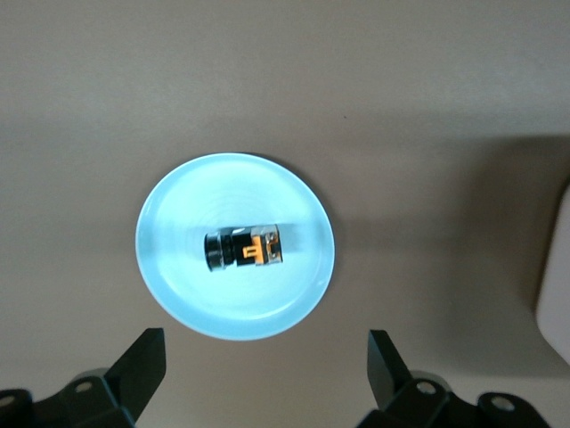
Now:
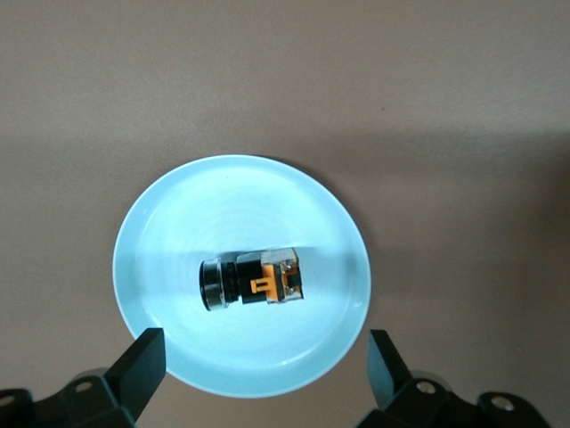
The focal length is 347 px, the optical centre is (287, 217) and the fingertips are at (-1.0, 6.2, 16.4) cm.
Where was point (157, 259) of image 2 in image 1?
[169, 233]
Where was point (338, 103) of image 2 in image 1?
[311, 113]
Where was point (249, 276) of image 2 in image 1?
[241, 245]
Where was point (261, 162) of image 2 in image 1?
[250, 159]
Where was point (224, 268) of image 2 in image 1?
[223, 239]
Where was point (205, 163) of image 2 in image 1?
[207, 159]
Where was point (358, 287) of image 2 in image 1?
[325, 255]
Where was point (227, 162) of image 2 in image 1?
[224, 158]
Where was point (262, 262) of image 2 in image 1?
[251, 234]
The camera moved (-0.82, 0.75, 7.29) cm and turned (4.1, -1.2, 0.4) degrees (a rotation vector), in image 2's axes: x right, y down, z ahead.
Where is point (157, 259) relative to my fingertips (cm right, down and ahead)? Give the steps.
Match in image 1: (169, 233)
Lens distortion: small
Corrected for the turn = (169, 233) rotated by (-4.1, 1.2, -0.4) degrees = (177, 259)
Disparity in x = 177 - 157 = 20 px
Pixels from centre = 177 - 287 = -110 px
Depth = (focal length × move right - pixels from centre × move ahead) / disparity = (347 × (-0.82) - (-110) × 7.29) / 20 = (-284.54 - (-801.9)) / 20 = 517.36 / 20 = 25.9 cm
Right of the camera = (x - centre x) × depth / focal length = (157 - 287) × 25.9 / 347 = -9.7 cm
Down from the camera = (y - centre y) × depth / focal length = (259 - 217) × 25.9 / 347 = 3.1 cm
From the fingertips = (right, down, depth) - fingertips = (-9.7, 3.1, 25.9) - (-1.0, 6.2, 16.4) = (-8.7, -3.1, 9.5) cm
Is that point where the fingertips would close? no
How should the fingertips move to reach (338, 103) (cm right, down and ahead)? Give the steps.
Match in image 1: (311, 113)
Lens distortion: small
Corrected for the turn = (311, 113) rotated by (-4.1, 1.2, -0.4) degrees = (317, 139)
Disparity in y = 139 - 103 = 36 px
Pixels from centre = 139 - 217 = -78 px
Depth = (focal length × move down - pixels from centre × move ahead) / disparity = (347 × 0.75 - (-78) × 7.29) / 36 = (260.25 - (-568.62)) / 36 = 828.87 / 36 = 23.0 cm
Right of the camera = (x - centre x) × depth / focal length = (338 - 287) × 23.0 / 347 = 3.4 cm
Down from the camera = (y - centre y) × depth / focal length = (103 - 217) × 23.0 / 347 = -7.6 cm
From the fingertips = (right, down, depth) - fingertips = (3.4, -7.6, 23.0) - (-1.0, 6.2, 16.4) = (4.4, -13.8, 6.6) cm
Is that point where the fingertips would close? no
